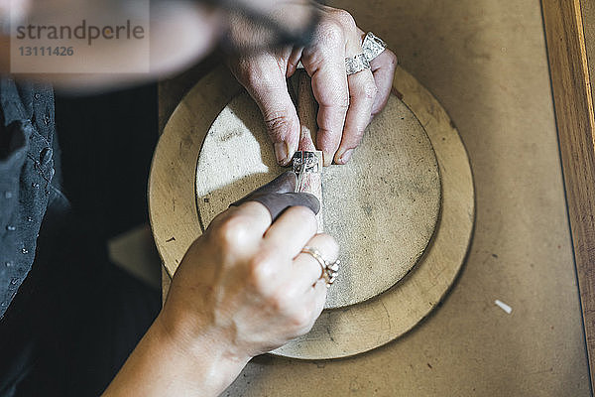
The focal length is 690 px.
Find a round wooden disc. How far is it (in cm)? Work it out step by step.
Position in the image: (354, 317)
Endpoints: (155, 159), (458, 269)
Size in pixels = √((458 - 155)² + (269 - 159)²) = 322 px
Real size ≈ 20.8 cm
Distance from the camera = focal length · real size / size in pixels = 690 · 20.8 / 322 = 44.6 cm
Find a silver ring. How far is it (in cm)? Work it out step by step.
Position in the image: (324, 265)
Endpoints: (307, 246), (335, 279)
Size in pixels = √((335 - 307)² + (279 - 246)²) = 43 px
Real size ≈ 2.3 cm
Distance from the camera = focal length · real size / size in pixels = 690 · 2.3 / 43 = 36.9 cm
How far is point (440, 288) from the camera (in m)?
0.44
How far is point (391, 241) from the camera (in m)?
0.43
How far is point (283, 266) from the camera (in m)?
0.35
